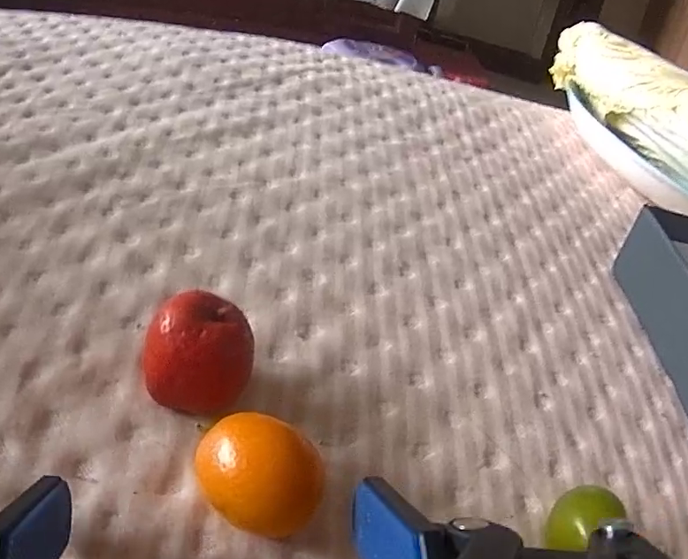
* **the point at column 225, row 211 depth from viewpoint (cm):** 27.7
* **the point at column 190, row 508/the point at column 3, row 42 closer to camera:** point at column 190, row 508
* **est. distance the point at column 667, row 88 to the point at column 491, row 407 (cm):** 32.2
* **est. distance the point at column 190, row 508 to the point at column 673, row 217 (cm):** 27.3
* **the point at column 480, row 389–the point at column 3, row 42 distance (cm):** 35.4
* **farther from viewpoint the point at column 673, row 217 vs the point at column 491, row 407:** point at column 673, row 217
* **farther from viewpoint the point at column 480, row 389 vs the point at column 667, row 88:** point at column 667, row 88
